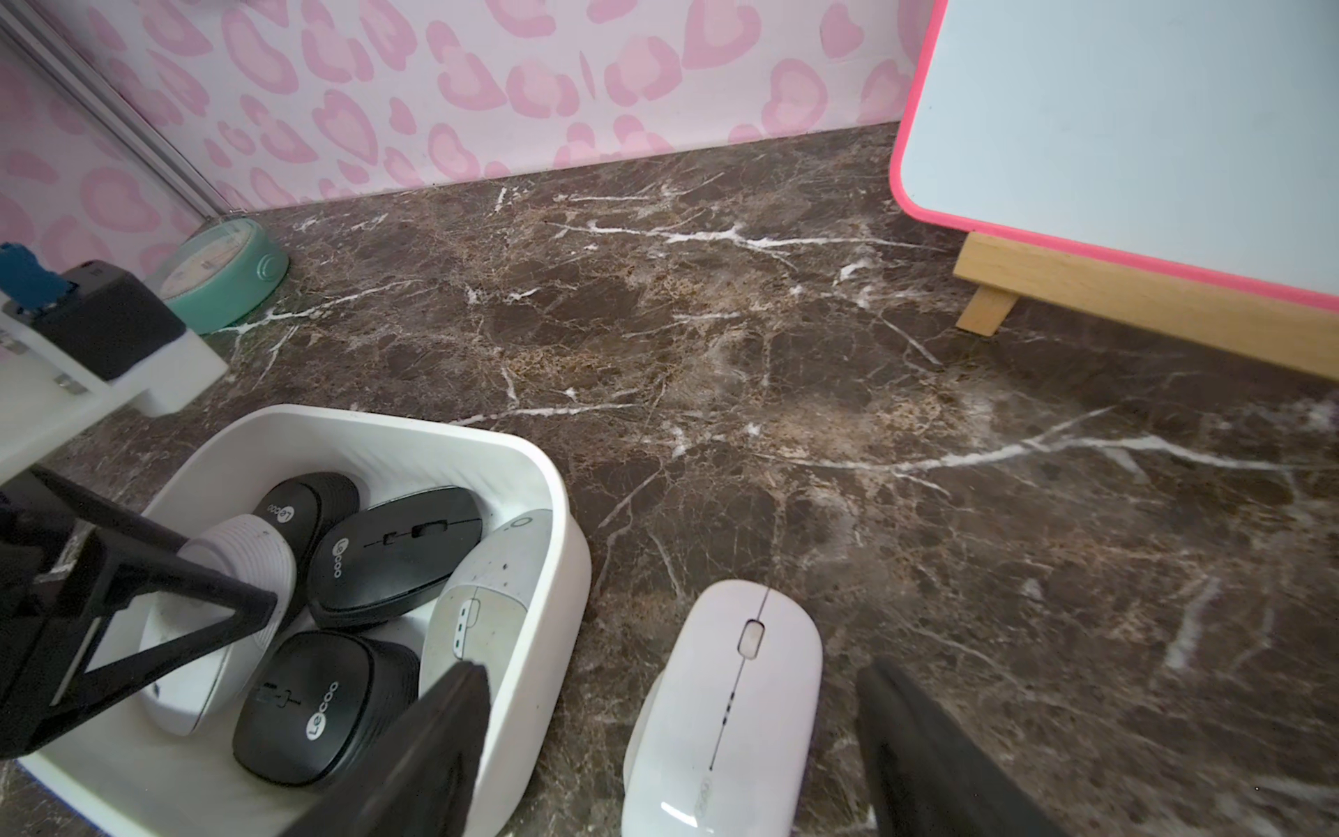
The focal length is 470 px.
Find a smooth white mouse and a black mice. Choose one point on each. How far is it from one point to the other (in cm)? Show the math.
Smooth white mouse: pixel (718, 748), depth ~ 16.6 cm
Black mice: pixel (388, 556), depth ~ 24.2 cm
Offset across the image ~ 16.8 cm
Depth offset = 24.2 - 16.6 = 7.6 cm
Straight-line distance = sqrt(offset across the image**2 + depth offset**2) = sqrt(16.8**2 + 7.6**2) = 18.4 cm
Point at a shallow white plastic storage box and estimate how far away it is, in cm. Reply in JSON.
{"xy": [141, 780], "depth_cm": 19.4}
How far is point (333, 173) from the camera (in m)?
0.59
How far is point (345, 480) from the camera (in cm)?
28.9
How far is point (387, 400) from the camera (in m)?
0.36
